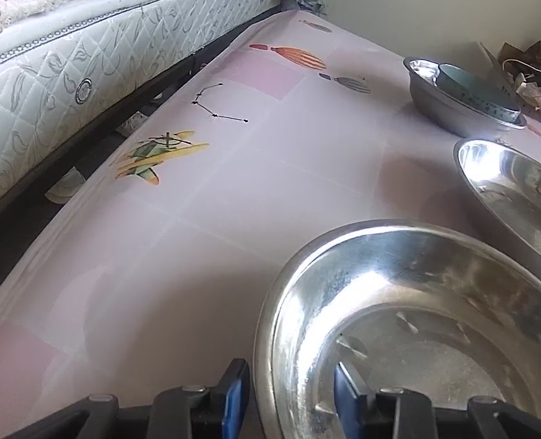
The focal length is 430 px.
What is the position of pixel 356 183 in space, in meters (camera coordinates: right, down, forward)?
(0.063, -0.028, 0.310)

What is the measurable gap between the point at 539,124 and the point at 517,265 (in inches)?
24.88

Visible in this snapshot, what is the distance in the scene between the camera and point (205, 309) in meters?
0.19

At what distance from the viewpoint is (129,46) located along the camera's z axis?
2.325 feet

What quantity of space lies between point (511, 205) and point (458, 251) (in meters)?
0.19

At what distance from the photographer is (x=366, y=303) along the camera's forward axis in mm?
200

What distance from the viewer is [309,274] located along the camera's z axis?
6.91 inches

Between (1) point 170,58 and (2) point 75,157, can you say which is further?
(1) point 170,58

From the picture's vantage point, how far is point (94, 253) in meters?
0.20

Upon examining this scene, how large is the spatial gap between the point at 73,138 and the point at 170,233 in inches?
20.38

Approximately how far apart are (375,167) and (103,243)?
0.726 ft

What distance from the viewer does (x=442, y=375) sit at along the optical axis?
0.599 feet

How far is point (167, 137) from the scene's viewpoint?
29.4 cm

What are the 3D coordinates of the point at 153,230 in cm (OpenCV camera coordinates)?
(-6.3, 0.5, 22.2)

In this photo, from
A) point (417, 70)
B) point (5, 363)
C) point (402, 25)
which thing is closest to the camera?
point (5, 363)

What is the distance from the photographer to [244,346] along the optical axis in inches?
7.11

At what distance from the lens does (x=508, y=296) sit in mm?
200

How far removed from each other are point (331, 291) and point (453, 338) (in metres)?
0.07

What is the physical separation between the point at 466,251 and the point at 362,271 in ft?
0.19

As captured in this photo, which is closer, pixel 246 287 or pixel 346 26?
pixel 246 287

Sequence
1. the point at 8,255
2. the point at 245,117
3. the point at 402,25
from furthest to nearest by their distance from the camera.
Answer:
the point at 402,25 → the point at 8,255 → the point at 245,117

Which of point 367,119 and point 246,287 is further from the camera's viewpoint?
point 367,119

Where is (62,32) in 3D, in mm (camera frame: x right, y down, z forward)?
(-293, -274, 509)
